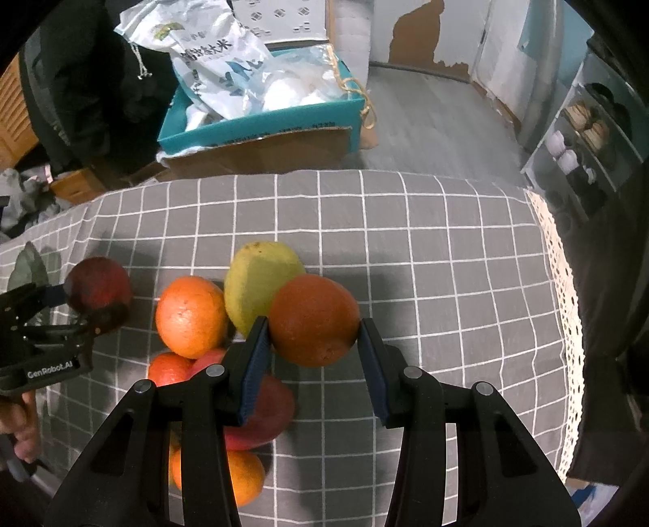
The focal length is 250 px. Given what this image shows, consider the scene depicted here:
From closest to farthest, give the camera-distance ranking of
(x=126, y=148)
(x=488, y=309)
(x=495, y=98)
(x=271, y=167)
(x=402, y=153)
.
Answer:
(x=488, y=309) → (x=271, y=167) → (x=126, y=148) → (x=402, y=153) → (x=495, y=98)

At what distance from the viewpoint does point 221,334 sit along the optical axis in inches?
6.39

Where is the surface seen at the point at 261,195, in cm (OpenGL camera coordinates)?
(-4.9, 6.3, -22.5)

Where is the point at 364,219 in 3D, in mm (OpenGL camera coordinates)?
(45, 39, -220)

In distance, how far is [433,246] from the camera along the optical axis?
0.212 meters

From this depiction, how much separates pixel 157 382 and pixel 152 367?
0.013 meters

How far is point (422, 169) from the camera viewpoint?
29.11 inches

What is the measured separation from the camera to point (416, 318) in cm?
19.6

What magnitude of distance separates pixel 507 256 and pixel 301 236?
0.209 metres

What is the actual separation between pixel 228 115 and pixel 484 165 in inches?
36.10

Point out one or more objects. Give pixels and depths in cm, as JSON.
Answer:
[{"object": "apple", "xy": [99, 288], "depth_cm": 13.8}, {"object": "green mango", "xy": [256, 284], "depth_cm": 15.0}, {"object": "red fruit", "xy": [264, 414], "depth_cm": 12.0}]

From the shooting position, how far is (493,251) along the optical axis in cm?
20.2

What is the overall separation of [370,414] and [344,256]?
13.5cm

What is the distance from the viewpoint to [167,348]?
190mm

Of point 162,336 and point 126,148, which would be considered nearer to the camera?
point 162,336

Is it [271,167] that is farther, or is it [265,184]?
[271,167]

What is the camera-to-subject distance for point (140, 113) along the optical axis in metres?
0.409

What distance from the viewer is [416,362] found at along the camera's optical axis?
0.596 feet
